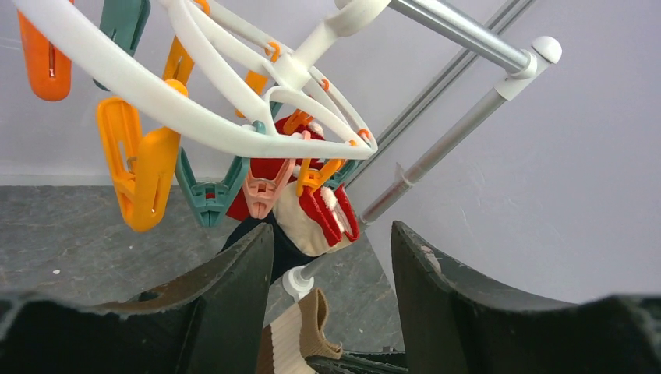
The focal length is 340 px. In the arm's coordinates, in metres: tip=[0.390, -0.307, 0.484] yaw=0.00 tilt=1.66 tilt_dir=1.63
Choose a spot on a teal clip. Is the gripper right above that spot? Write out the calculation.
Teal clip: at (125, 15)
Where the gripper would land: below the picture
Offset right in the picture ≈ -0.131 m
Offset up in the picture ≈ 0.122 m
Picture right, in the arm's axes = (cos(yaw), sin(yaw)) = (cos(0.00), sin(0.00)) = (1.000, 0.000)
Picture up, in the arm's axes = (-sin(yaw), cos(yaw)) = (0.000, 1.000)
Move = offset right × picture right + offset up × picture up = -0.131 × (1.000, 0.000) + 0.122 × (0.000, 1.000) = (-0.131, 0.122) m
Goal = tip + move = (0.390, -0.307) + (-0.131, 0.122) = (0.259, -0.185) m
Distance to move = √((-0.131)² + 0.122²) = 0.179 m
Lined up (within 0.02 m)? 0.179 ≥ 0.02, so no
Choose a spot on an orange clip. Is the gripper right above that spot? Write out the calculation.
Orange clip: at (143, 182)
Where the gripper would land: below the picture
Offset right in the picture ≈ -0.079 m
Offset up in the picture ≈ 0.024 m
Picture right, in the arm's axes = (cos(yaw), sin(yaw)) = (cos(0.00), sin(0.00)) = (1.000, 0.000)
Picture up, in the arm's axes = (-sin(yaw), cos(yaw)) = (0.000, 1.000)
Move = offset right × picture right + offset up × picture up = -0.079 × (1.000, 0.000) + 0.024 × (0.000, 1.000) = (-0.079, 0.024) m
Goal = tip + move = (0.390, -0.307) + (-0.079, 0.024) = (0.311, -0.283) m
Distance to move = √((-0.079)² + 0.024²) = 0.083 m
Lined up (within 0.02 m)? 0.083 ≥ 0.02, so no
